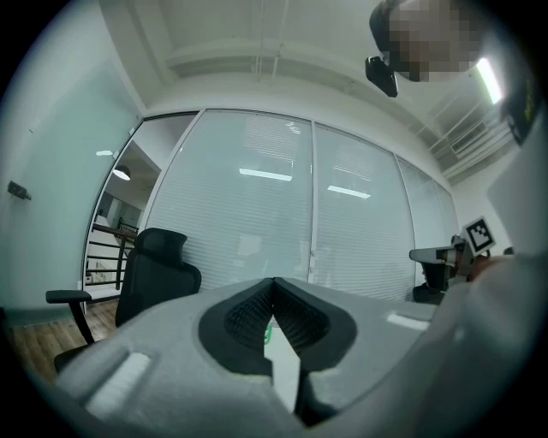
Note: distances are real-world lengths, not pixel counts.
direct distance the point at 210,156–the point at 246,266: 81.0 cm
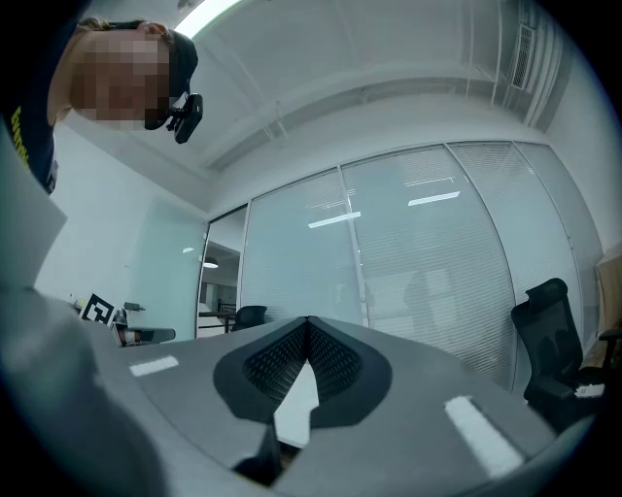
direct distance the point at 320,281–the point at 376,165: 112.0 cm
